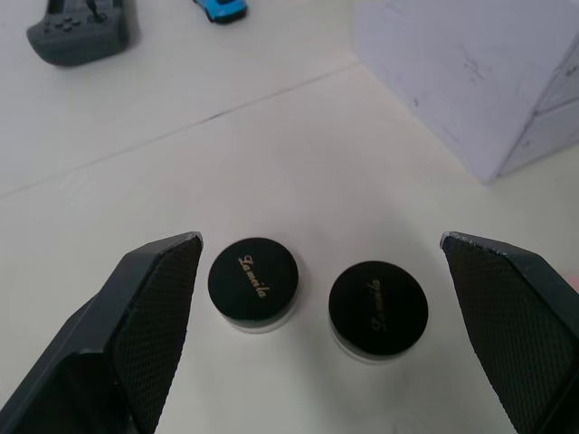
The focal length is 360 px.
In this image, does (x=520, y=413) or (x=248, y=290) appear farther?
(x=248, y=290)

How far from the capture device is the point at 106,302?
6.2 cm

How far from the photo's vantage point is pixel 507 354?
0.236ft

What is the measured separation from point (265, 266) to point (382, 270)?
6.6 cm

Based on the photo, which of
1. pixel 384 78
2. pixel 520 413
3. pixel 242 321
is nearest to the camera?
pixel 520 413

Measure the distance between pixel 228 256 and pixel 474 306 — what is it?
151 millimetres

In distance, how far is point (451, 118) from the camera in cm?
26.6

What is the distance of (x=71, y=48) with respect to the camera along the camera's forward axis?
13.91 inches

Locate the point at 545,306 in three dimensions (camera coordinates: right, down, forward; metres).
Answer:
(0.046, 0.017, 0.062)

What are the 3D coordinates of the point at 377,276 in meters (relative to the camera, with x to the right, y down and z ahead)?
(0.049, 0.034, 0.198)

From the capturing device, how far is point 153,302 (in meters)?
0.068

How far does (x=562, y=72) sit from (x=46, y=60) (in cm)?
43.6

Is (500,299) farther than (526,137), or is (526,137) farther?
(526,137)

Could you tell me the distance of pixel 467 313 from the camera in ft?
0.287

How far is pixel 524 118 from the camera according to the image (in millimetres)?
211

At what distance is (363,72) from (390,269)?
0.747 feet

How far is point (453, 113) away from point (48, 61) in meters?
0.393

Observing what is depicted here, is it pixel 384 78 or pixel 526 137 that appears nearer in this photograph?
pixel 526 137

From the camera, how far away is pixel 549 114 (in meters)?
0.205

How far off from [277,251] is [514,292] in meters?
0.152

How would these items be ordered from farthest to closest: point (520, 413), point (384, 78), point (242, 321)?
point (384, 78)
point (242, 321)
point (520, 413)

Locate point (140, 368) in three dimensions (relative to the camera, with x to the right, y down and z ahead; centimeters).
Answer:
(-2.6, 2.8, 6.3)

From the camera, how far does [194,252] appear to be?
9.6cm
